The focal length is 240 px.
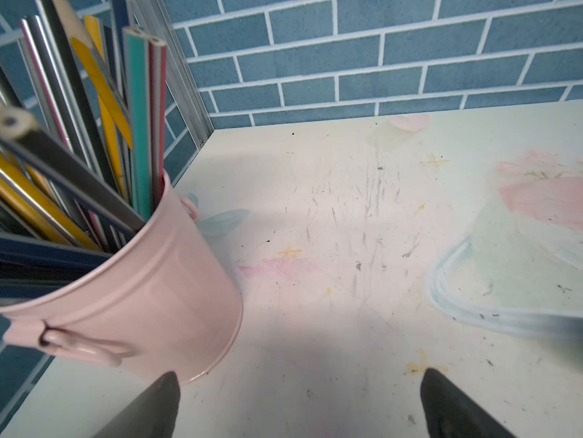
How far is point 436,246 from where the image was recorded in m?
0.210

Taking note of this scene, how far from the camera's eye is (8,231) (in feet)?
0.395

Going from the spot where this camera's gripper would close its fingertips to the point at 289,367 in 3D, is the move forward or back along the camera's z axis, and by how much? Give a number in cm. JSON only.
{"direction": "forward", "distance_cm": 7.6}

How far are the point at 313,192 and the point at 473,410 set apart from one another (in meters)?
0.240

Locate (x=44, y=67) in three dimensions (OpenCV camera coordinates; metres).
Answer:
(-0.103, -0.059, 0.111)

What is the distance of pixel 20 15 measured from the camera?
0.245m

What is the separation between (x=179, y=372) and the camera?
159 mm

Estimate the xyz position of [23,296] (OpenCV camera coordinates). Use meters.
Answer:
(-0.103, 0.028, 0.096)

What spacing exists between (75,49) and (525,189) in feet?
1.114

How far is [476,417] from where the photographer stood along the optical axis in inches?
2.45

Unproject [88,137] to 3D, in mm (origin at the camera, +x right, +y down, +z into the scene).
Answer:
(-96, -36, 123)

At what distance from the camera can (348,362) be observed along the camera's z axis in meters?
0.161

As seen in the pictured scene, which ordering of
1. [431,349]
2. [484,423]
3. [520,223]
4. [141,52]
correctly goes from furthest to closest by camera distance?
[520,223] → [431,349] → [141,52] → [484,423]

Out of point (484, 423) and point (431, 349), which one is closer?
point (484, 423)

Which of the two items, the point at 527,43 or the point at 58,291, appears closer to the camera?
the point at 58,291

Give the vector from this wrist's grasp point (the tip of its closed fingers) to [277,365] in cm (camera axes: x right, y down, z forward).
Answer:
(-1.2, 3.9, 7.8)

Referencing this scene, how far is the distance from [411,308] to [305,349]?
84 millimetres

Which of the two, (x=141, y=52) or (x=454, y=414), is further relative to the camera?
(x=141, y=52)

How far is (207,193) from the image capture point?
0.326 metres

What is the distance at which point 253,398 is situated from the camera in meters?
0.156

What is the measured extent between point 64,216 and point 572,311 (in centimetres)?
31.4

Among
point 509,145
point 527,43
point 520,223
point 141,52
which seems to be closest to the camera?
point 141,52

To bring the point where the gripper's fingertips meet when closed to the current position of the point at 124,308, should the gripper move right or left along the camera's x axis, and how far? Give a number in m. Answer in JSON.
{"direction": "left", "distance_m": 0.077}

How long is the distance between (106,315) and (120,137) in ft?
0.258

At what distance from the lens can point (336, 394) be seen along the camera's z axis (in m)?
0.149

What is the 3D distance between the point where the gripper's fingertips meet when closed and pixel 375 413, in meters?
0.087

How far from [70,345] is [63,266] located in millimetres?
32
